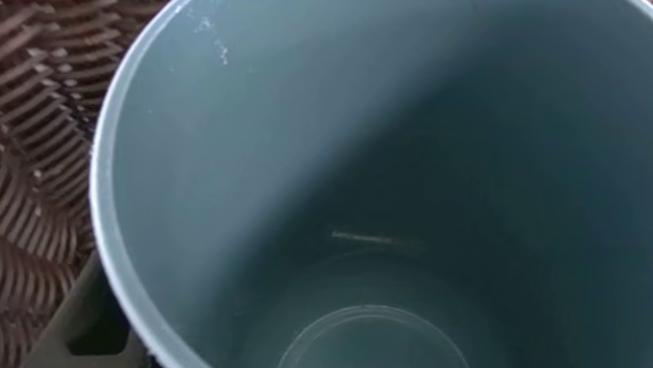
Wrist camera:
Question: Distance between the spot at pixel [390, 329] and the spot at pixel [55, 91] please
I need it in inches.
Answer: About 4.9 in apart.

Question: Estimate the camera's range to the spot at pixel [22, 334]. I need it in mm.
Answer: It's about 195 mm away.

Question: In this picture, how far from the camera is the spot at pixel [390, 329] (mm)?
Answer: 154 mm.

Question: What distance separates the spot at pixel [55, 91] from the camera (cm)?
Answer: About 19.4 cm from the camera.

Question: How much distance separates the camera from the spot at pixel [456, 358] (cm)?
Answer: 15.0 cm.

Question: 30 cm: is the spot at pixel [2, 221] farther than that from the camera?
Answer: No

